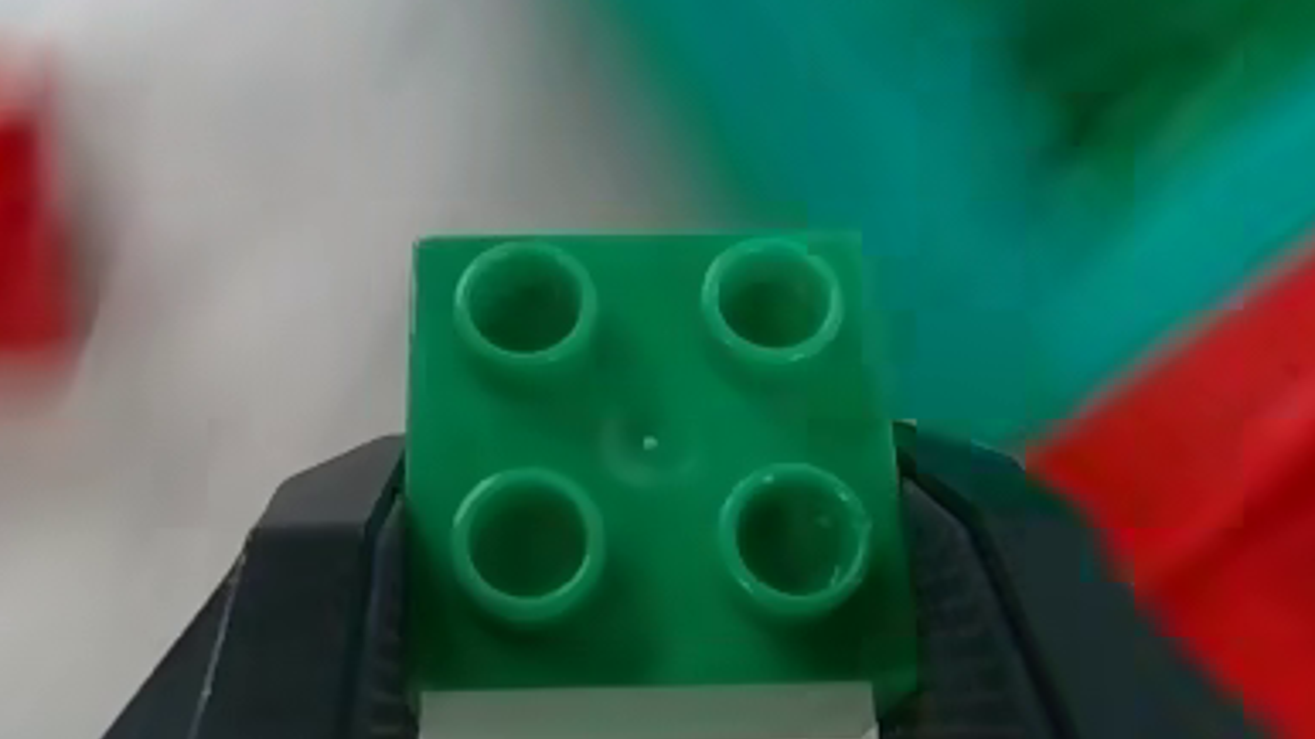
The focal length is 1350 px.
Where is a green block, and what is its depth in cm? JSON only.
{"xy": [652, 488], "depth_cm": 8.6}
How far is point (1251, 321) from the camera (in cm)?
11.0
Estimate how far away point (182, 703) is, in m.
0.066
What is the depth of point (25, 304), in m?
0.151
